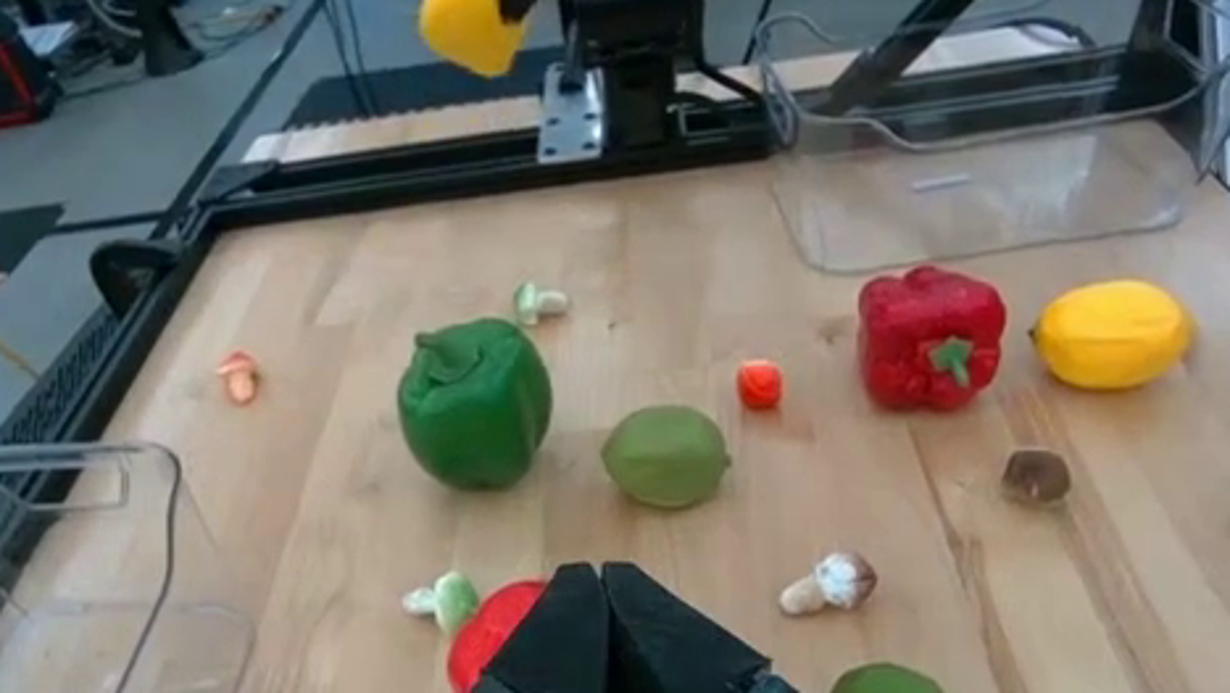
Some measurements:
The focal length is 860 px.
If a cursor that belongs on the green pepper at pixel [475, 399] sat on the red pepper at pixel [931, 314] instead, which way would it be off, left or right? right
Does a tool sliding straight from the red pepper at pixel [931, 314] to the green pepper at pixel [475, 399] move toward the image's left edge? yes
